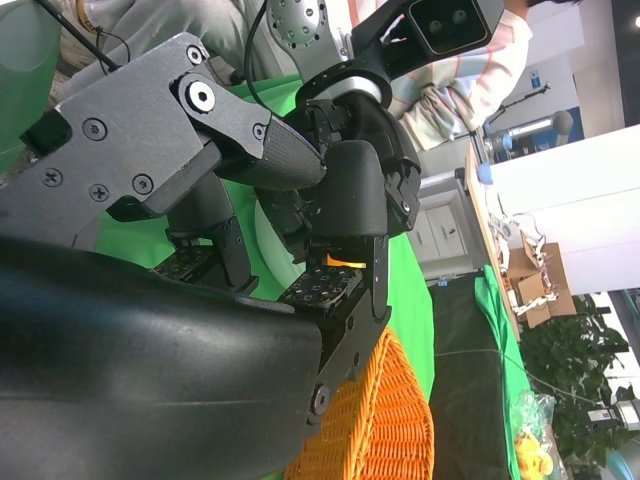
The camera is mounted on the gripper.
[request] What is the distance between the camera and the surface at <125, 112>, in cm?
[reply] 8.9 centimeters
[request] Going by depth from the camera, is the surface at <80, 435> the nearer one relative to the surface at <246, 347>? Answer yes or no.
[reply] Yes
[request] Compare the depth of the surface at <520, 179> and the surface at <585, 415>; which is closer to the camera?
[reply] The surface at <585, 415>
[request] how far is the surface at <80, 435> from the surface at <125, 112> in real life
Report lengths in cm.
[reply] 6.7 centimeters
